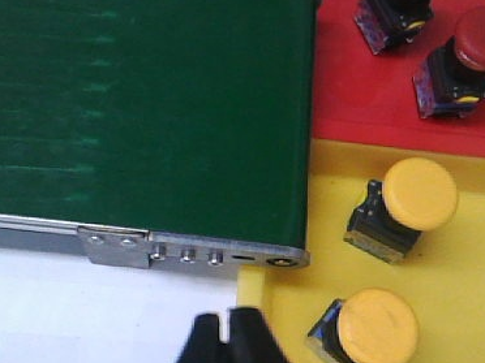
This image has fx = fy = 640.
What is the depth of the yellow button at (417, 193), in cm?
31.6
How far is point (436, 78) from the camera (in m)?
0.39
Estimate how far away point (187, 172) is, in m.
0.32
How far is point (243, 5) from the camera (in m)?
0.35
